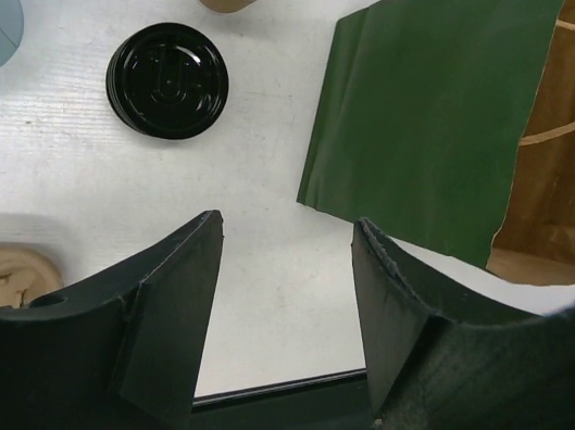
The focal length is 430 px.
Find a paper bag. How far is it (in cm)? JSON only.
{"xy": [517, 45], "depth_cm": 24.3}
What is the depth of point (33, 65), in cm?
36.0
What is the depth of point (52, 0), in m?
0.363
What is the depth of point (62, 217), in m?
0.375
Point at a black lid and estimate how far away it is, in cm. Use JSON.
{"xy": [167, 87], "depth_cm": 34.3}
